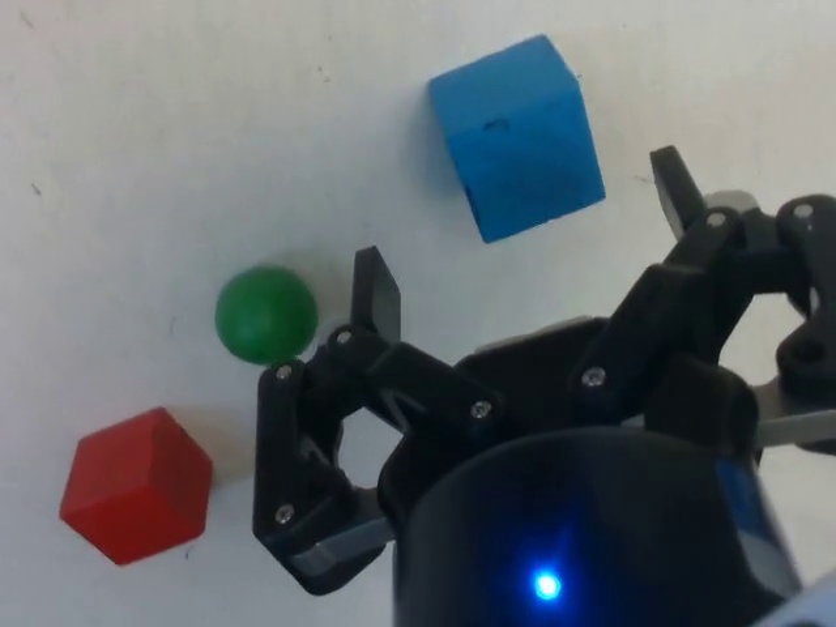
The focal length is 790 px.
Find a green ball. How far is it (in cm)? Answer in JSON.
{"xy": [265, 312], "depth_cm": 33.2}
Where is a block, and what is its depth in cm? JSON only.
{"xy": [510, 110], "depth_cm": 26.5}
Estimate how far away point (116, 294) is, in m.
0.361
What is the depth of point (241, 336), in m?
0.335
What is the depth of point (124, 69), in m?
0.299
